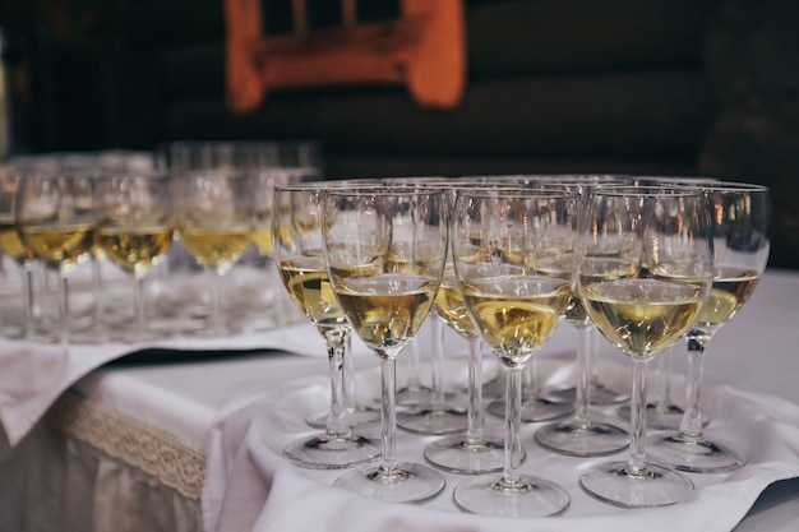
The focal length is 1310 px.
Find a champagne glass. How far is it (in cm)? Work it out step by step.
Location: (511, 322)
Edge pixels: (508, 189), (513, 516)
Apparent size = √((513 - 508)² + (516 - 189)²) = 327 px
Actual size ≈ 18.6 cm
Depth = focal length · actual size / apparent size = 1310 · 18.6 / 327 = 74.5 cm
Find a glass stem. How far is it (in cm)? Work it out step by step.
Location: (513, 428)
Edge pixels: (511, 486), (515, 368)
Apparent size = √((515 - 511)² + (486 - 368)²) = 118 px
Actual size ≈ 6.8 cm
Depth = focal length · actual size / apparent size = 1310 · 6.8 / 118 = 75.5 cm
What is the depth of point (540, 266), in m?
0.736
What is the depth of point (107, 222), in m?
1.095
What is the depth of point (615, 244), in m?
0.751
